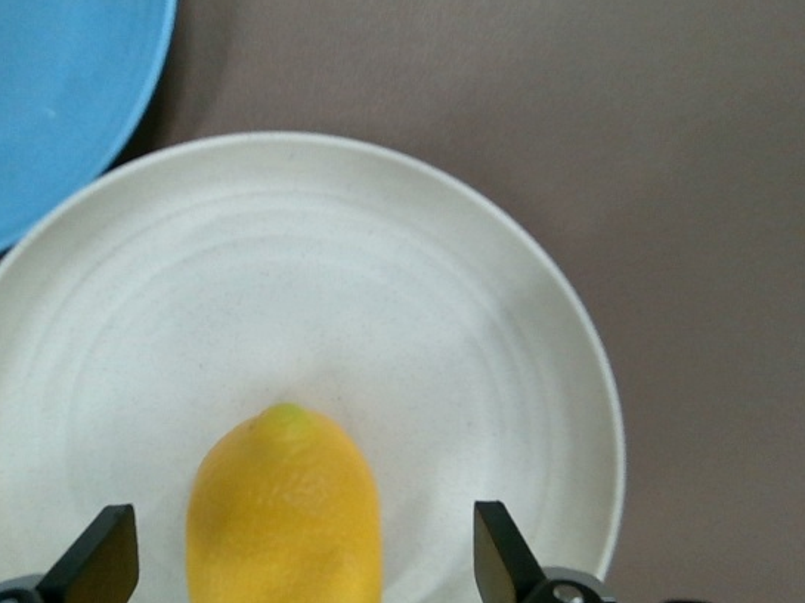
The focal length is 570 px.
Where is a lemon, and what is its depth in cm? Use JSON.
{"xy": [285, 531], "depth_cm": 15.7}
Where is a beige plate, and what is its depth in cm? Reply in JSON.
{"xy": [310, 272], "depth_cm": 19.3}
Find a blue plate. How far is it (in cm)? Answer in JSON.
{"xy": [0, 93], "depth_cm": 18.6}
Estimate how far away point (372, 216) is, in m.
0.183
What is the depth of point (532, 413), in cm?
19.3
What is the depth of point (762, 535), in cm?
22.4
